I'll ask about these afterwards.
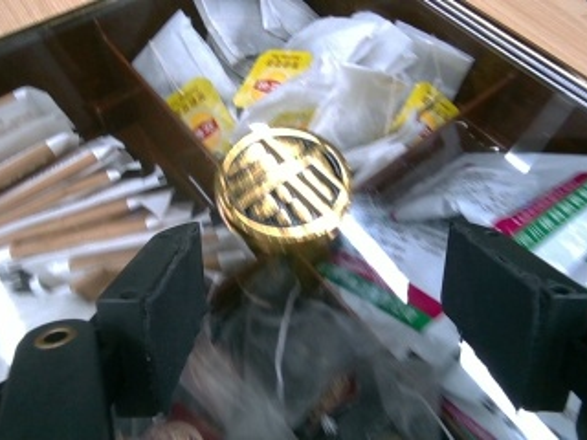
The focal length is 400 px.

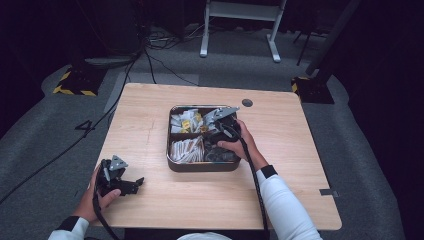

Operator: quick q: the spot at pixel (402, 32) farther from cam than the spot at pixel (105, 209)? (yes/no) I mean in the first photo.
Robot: Yes
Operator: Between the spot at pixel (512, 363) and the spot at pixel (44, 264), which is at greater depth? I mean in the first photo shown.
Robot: The spot at pixel (44, 264)
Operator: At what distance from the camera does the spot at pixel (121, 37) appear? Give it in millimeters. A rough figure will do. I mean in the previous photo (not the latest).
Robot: Approx. 157 mm
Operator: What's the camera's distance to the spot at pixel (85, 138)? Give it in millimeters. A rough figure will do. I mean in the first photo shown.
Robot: Approx. 168 mm
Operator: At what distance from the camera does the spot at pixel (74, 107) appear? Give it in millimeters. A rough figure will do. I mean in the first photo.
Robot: Approx. 160 mm
